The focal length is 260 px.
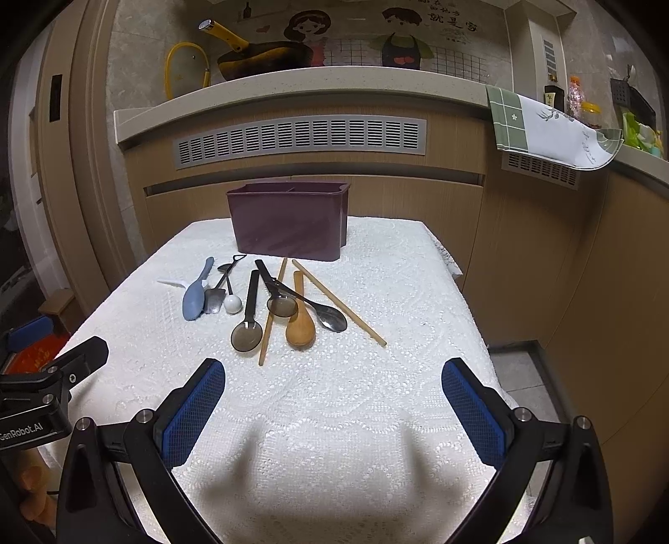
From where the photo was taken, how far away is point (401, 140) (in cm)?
45.4

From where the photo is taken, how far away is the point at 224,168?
20.07 inches

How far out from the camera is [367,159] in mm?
484

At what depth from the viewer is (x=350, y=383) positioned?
204 mm

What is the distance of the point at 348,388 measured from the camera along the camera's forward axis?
0.657 feet

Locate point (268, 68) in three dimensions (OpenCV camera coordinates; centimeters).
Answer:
(-18.4, -60.8, 51.9)

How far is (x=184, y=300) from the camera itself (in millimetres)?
280

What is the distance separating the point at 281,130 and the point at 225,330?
423 millimetres

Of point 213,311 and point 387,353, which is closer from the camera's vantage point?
point 387,353

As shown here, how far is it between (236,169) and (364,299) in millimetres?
438

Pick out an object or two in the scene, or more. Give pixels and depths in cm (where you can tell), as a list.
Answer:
- long brown counter (418, 201): 52.1 cm
- yellow handle (227, 37)

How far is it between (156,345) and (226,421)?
0.445 ft

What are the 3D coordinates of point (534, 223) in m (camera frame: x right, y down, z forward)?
(0.520, -0.157, 0.501)

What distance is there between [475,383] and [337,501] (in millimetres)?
118

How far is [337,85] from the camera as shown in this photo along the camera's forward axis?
0.383 meters

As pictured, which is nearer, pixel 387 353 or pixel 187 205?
pixel 387 353

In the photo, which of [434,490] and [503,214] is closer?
[434,490]

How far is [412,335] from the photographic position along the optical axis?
0.249m
